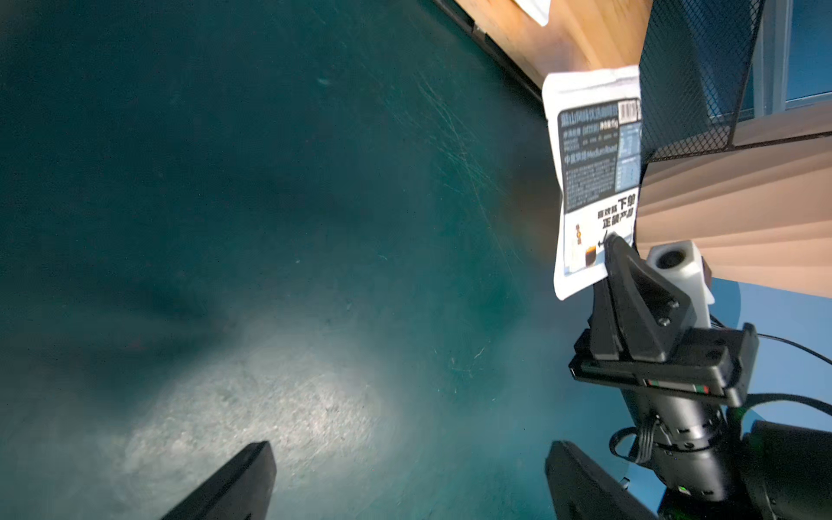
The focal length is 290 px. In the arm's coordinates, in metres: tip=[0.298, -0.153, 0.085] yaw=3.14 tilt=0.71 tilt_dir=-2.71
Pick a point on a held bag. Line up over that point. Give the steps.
Held bag: pixel (594, 180)
Where the gripper would land: (327, 352)
Error right in the picture ≈ 0.153 m
Error up in the picture ≈ 0.084 m
Picture right, in the arm's axes = (cos(yaw), sin(yaw)) = (cos(3.14), sin(3.14)) = (-1.000, 0.002)
Picture up, in the arm's axes = (-sin(yaw), cos(yaw)) = (-0.002, -1.000)
Move = error right · picture right + error up · picture up = 0.153 · (-1.000, 0.002) + 0.084 · (-0.002, -1.000) = (-0.153, -0.084) m
Target = tip + move = (0.298, -0.153) + (-0.153, -0.084) = (0.145, -0.237) m
Distance to move = √((-0.153)² + (-0.084)²) = 0.175 m
Already lined up (within 0.02 m)? 0.175 ≥ 0.02, so no
